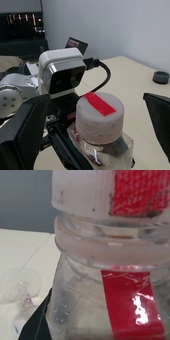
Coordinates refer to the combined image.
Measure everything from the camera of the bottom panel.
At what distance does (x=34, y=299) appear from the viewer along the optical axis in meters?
0.35

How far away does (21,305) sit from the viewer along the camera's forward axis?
0.34 meters

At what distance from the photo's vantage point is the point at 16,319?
289 millimetres

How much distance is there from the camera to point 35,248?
545mm

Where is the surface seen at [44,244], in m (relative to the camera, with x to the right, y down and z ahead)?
(-0.112, -0.028, 0.568)

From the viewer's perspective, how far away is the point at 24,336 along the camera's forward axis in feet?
0.21

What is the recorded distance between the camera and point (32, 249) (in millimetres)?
538

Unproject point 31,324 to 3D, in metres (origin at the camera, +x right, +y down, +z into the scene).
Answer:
(-0.018, 0.023, 0.068)

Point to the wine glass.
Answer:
[22, 286]

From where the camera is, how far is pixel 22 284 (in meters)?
0.39

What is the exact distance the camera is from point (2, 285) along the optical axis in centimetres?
39.1
